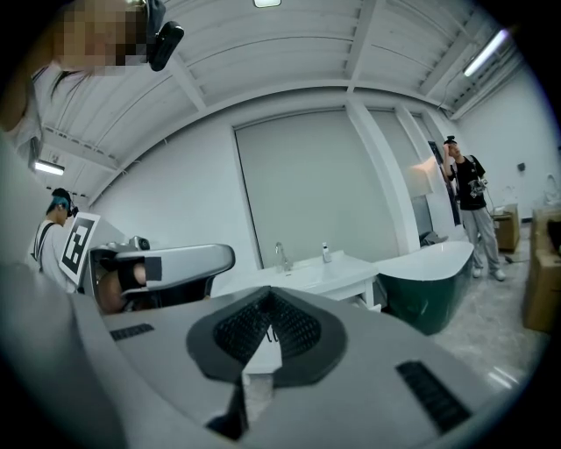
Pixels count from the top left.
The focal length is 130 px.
**Question:** is the vanity further away than 1.3m from cam
**Answer:** no

